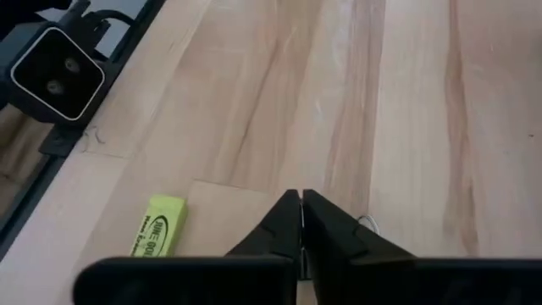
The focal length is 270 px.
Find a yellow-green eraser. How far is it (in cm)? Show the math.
Position in the image: (164, 219)
Opposite edges: (141, 221), (178, 235)
Span in pixels = sqrt((178 - 141)^2 + (235 - 221)^2) = 40 px
Real span ≈ 2.1 cm
Distance from the camera = focal length * real span / span in pixels = 270 * 2.1 / 40 = 14.2 cm
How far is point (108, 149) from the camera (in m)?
0.17
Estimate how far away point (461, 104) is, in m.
0.15
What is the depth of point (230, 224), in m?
0.14
